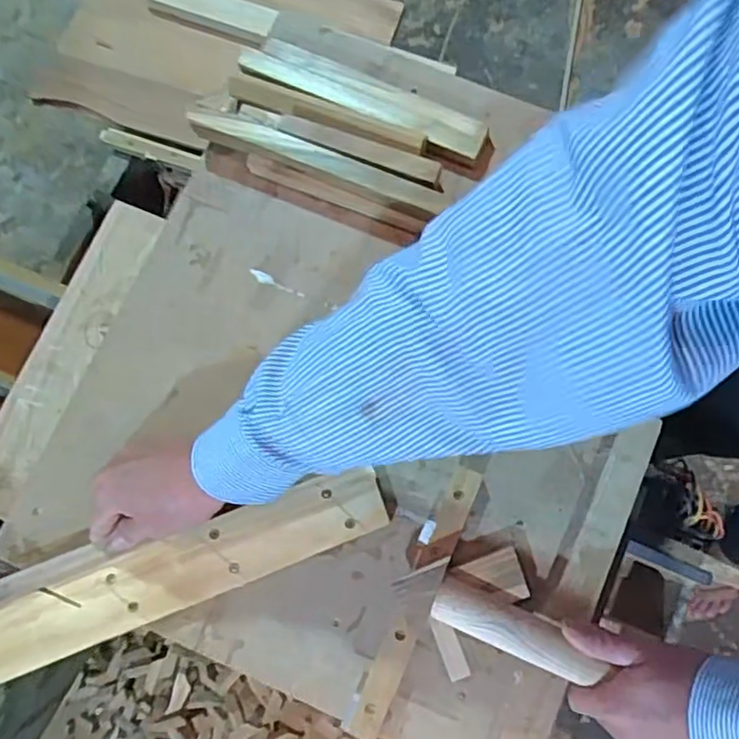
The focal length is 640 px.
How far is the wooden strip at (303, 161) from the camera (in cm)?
61.9
